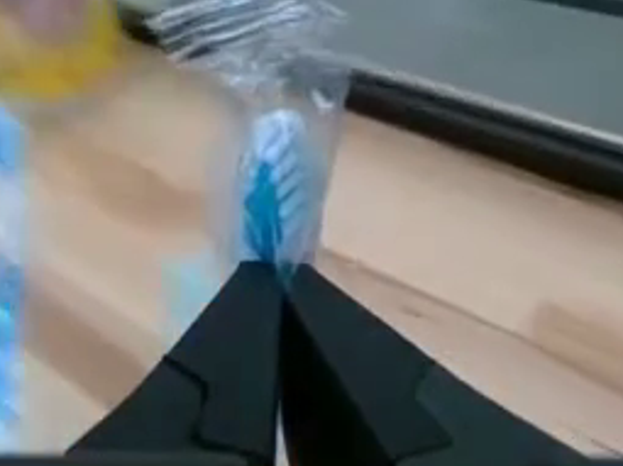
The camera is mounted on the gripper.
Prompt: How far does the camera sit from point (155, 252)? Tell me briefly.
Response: Measured from the camera, point (155, 252) is 0.425 metres away.

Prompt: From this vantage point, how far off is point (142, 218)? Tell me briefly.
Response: Seen from the camera, point (142, 218) lies at a depth of 0.443 metres.

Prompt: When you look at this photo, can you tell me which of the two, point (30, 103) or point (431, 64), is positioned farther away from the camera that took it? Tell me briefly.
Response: Out of point (30, 103) and point (431, 64), the one further from the camera is point (431, 64).

